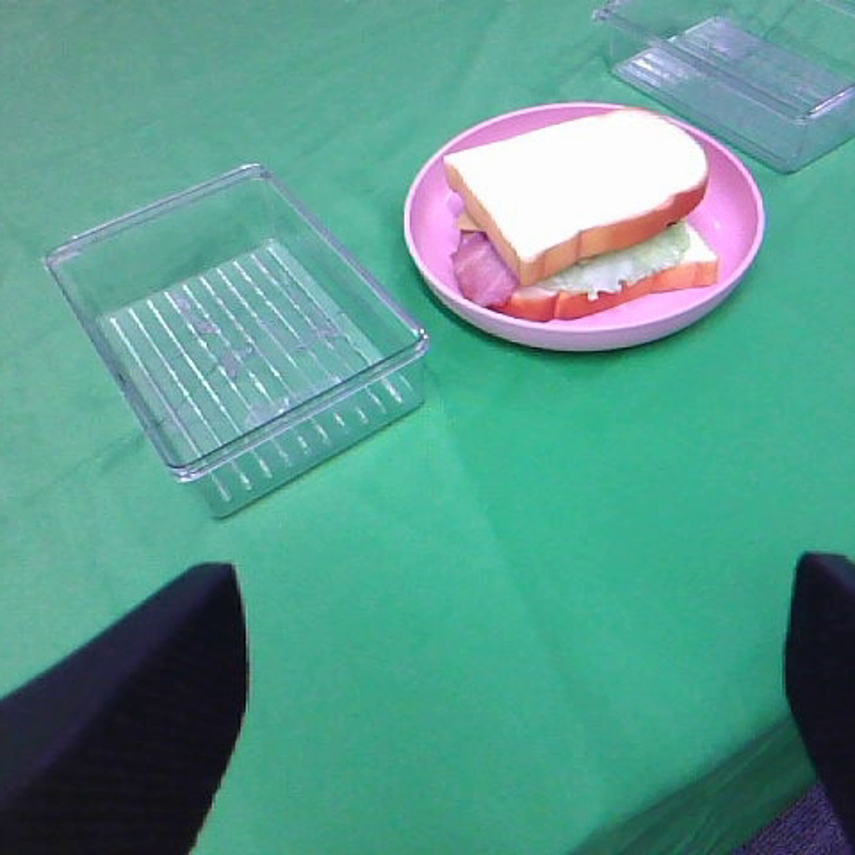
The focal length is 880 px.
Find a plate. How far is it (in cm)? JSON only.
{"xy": [727, 218], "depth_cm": 52.6}
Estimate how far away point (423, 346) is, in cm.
42.5
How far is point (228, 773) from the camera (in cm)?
34.5
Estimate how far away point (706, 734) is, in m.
0.349
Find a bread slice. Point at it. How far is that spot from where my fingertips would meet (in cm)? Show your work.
Where the fingertips would meet: at (512, 619), depth ~ 12.1 cm
Bread slice: at (561, 195), depth ~ 48.2 cm
Forward = object depth - fingertip depth = 48.2 - 12.1 = 36.1 cm
Right of the fingertips ~ 2.7 cm
Down from the fingertips ~ -13.8 cm
Distance = sqrt(forward**2 + right**2 + down**2) = sqrt(36.1**2 + 2.7**2 + (-13.8)**2) = 38.7 cm
